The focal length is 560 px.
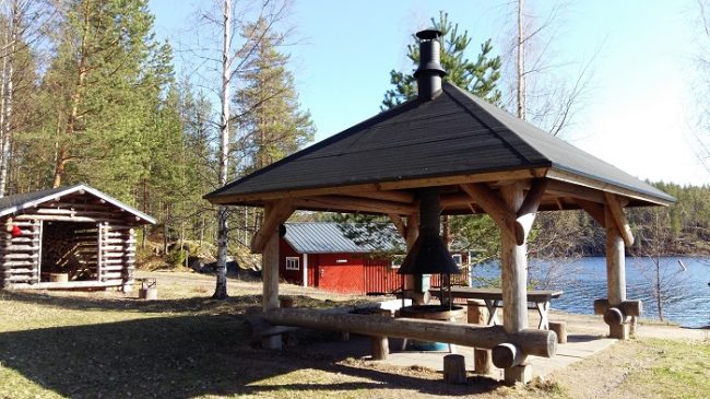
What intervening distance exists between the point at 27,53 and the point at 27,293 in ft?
26.7

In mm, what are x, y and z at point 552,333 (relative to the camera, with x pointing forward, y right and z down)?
(5938, 2106, 1435)

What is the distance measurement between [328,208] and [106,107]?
16.6 meters

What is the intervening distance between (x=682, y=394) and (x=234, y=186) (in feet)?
21.5

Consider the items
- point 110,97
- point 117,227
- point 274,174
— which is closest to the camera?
point 274,174

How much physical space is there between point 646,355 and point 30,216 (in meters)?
16.6

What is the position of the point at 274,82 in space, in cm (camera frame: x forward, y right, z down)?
(2245, -324, -472)

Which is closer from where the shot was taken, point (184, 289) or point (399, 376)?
point (399, 376)

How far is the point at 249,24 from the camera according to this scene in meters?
14.1

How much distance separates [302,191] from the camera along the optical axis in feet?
24.0

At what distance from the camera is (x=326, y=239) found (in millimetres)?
29125

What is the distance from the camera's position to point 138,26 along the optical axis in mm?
23688

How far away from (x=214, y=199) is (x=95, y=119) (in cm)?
1691

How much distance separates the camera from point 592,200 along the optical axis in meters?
9.15

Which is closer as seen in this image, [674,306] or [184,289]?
[184,289]

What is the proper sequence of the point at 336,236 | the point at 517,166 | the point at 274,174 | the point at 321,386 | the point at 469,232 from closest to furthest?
1. the point at 517,166
2. the point at 321,386
3. the point at 274,174
4. the point at 469,232
5. the point at 336,236

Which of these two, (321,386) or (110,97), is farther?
(110,97)

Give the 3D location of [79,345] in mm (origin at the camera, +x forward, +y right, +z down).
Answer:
(8383, -4159, 2207)

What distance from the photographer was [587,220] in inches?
1222

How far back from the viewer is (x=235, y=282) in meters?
26.5

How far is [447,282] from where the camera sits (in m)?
7.76

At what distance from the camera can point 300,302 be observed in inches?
555

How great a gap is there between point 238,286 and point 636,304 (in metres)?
16.8
